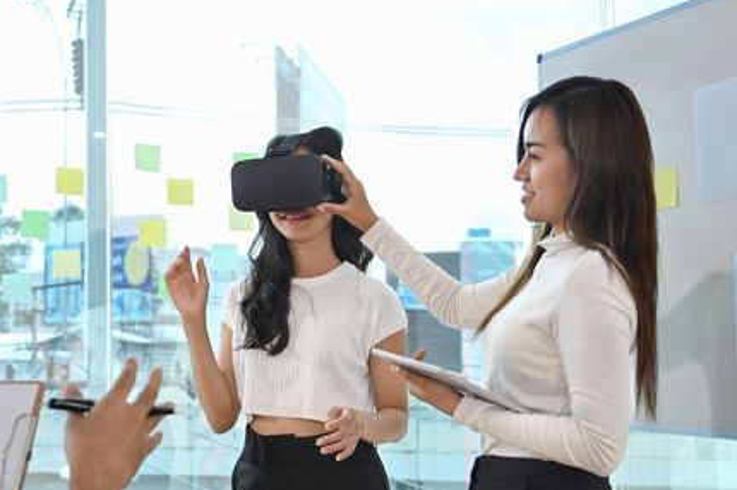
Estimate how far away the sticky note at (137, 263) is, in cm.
359.8
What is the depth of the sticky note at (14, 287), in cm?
357.4
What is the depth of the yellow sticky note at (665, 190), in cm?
249.6
